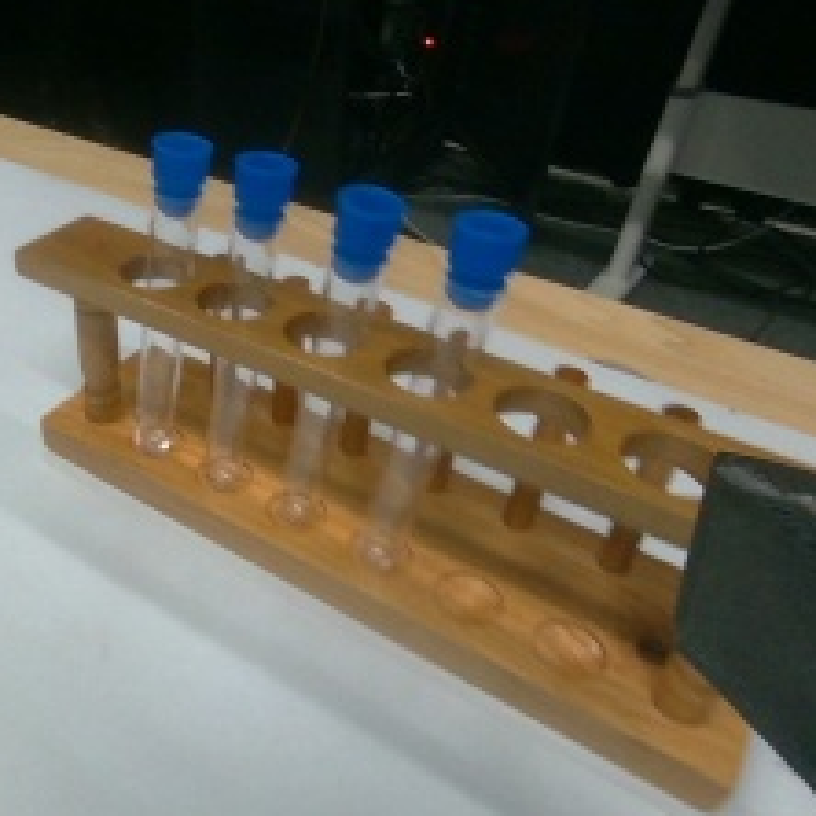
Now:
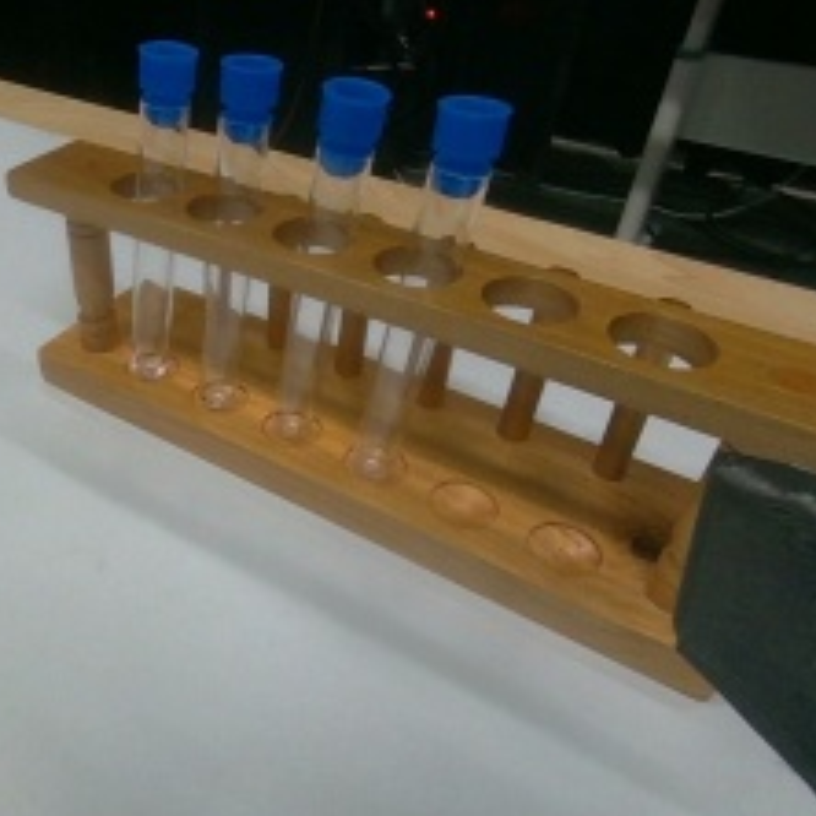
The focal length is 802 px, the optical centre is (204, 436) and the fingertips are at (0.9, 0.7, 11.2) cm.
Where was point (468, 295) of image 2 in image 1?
[479, 407]
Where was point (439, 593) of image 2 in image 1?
[444, 689]
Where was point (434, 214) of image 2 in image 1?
[448, 319]
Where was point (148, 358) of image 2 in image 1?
[153, 431]
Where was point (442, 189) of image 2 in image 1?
[458, 303]
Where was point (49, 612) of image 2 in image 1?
[51, 698]
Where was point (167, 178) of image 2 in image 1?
[177, 262]
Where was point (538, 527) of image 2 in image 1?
[543, 624]
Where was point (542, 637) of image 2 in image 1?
[548, 741]
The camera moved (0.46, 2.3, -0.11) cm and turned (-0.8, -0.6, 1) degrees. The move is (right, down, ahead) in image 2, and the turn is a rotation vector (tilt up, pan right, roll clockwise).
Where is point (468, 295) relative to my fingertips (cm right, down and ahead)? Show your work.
Match in image 1: (479, 407)
Lens distortion: small
With the camera's turn undone = (479, 407) rotated by (0.8, 0.6, -1) degrees = (488, 391)
Disparity in y = 391 - 295 = 96 px
Pixels from centre = 391 - 436 = -45 px
Depth = (focal length * move down - pixels from centre * move ahead) / disparity = (802 * 2.3 - (-45) * (-0.11)) / 96 = (1844.6 - 4.95) / 96 = 1839.65 / 96 = 19.2 cm
Right of the camera = (x - centre x) * depth / focal length = (468 - 204) * 19.2 / 802 = 6.3 cm
Down from the camera = (y - centre y) * depth / focal length = (295 - 436) * 19.2 / 802 = -3.4 cm
From the fingertips = (right, down, depth) - fingertips = (6.3, -3.4, 19.2) - (0.9, 0.7, 11.2) = (5.4, -4.1, 8.0) cm
Between the fingers? no
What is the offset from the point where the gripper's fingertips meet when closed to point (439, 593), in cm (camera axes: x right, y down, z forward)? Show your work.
Match in image 1: (444, 689)
Lens distortion: small
With the camera's turn undone = (444, 689) rotated by (0.8, 0.6, -1) degrees = (456, 673)
Disparity in y = 673 - 593 = 80 px
Pixels from centre = 673 - 436 = 237 px
Depth = (focal length * move down - pixels from centre * move ahead) / disparity = (802 * 2.3 - 237 * (-0.11)) / 80 = (1844.6 - (-26.07)) / 80 = 1870.67 / 80 = 23.4 cm
Right of the camera = (x - centre x) * depth / focal length = (439 - 204) * 23.4 / 802 = 6.9 cm
Down from the camera = (y - centre y) * depth / focal length = (593 - 436) * 23.4 / 802 = 4.6 cm
From the fingertips = (right, down, depth) - fingertips = (6.9, 4.6, 23.4) - (0.9, 0.7, 11.2) = (6.0, 3.9, 12.2) cm
Between the fingers? no
